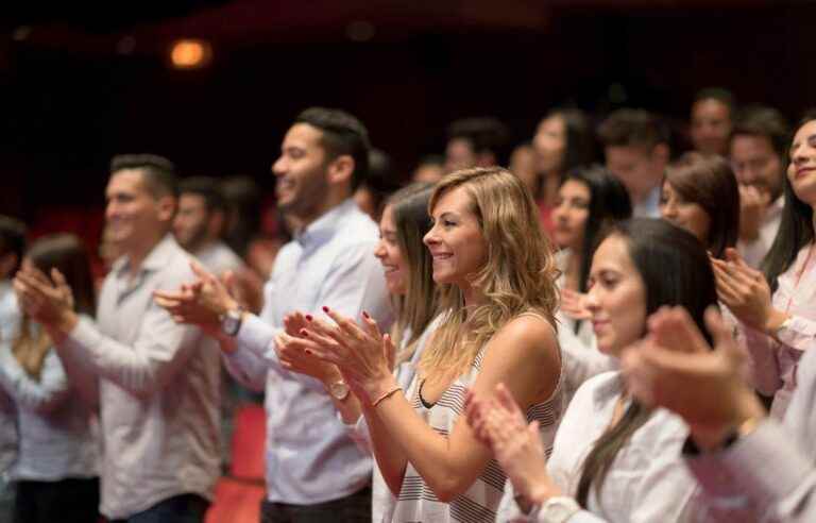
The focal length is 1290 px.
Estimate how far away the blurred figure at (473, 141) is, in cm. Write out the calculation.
Endpoints: (445, 144), (509, 144)
Real span ≈ 30.8 cm
Span in the image = 509 - 445 = 64 px
Depth = focal length * real span / span in the image = 1290 * 30.8 / 64 = 620.8 cm
